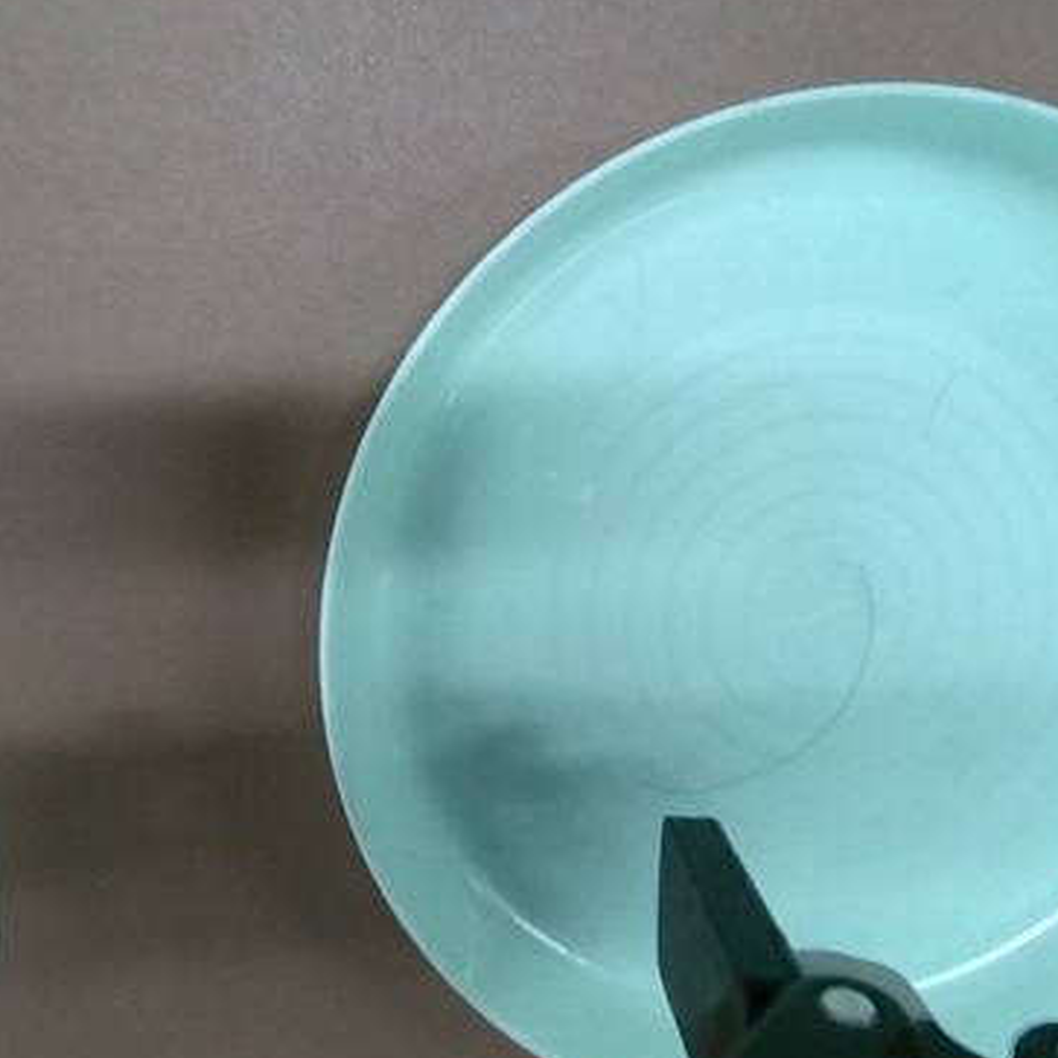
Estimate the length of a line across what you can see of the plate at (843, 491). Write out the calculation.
Real span ~ 15.7 cm
Opposite edges: (823, 91), (823, 948)
Span in the image = 948 - 91 = 857 px
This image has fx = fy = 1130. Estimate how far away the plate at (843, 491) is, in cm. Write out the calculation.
Distance from the camera = focal length * real span / span in the image = 1130 * 15.7 / 857 = 20.7 cm
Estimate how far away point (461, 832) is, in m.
0.204
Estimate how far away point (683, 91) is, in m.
0.194
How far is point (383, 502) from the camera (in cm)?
19.3
